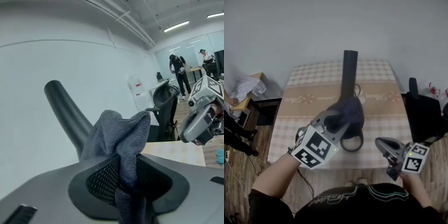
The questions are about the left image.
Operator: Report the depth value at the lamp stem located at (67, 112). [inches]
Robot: roughly 5.9 inches
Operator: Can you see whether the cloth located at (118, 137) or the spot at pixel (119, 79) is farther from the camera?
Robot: the spot at pixel (119, 79)
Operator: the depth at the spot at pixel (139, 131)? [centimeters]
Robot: roughly 9.7 centimeters
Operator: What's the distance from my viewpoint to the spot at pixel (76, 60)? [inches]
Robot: roughly 43.0 inches
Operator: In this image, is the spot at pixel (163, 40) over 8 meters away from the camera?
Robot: no
